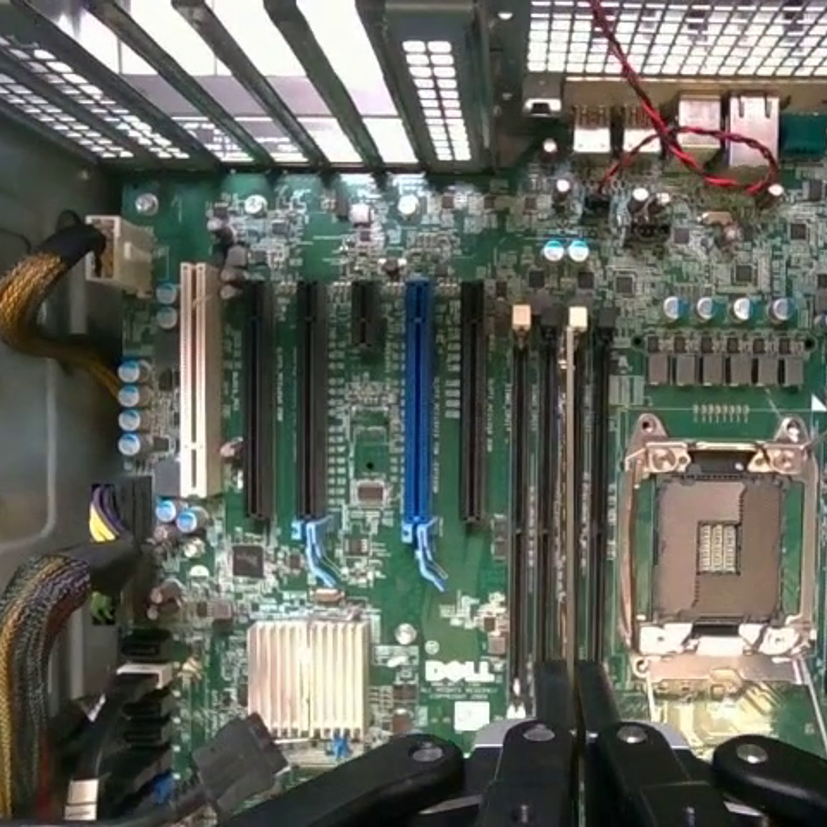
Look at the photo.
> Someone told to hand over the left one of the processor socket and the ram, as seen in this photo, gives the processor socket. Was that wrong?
yes
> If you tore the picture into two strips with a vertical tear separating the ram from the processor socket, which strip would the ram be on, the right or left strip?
left
